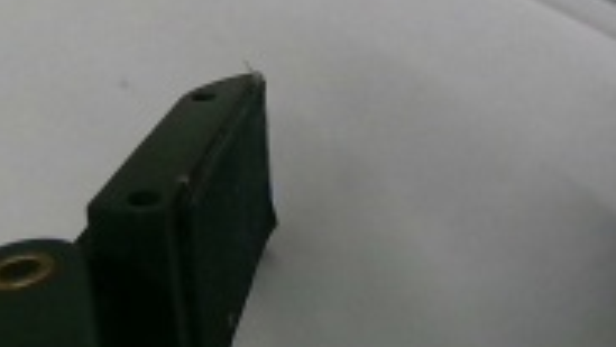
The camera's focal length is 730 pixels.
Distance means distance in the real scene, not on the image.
The estimated distance from pixel (553, 288) to pixel (486, 102) is 1.3 inches.
The range from the camera to pixel (486, 102) is 4.7 inches.
Pixel (587, 15) sits 4.9 inches from the camera.
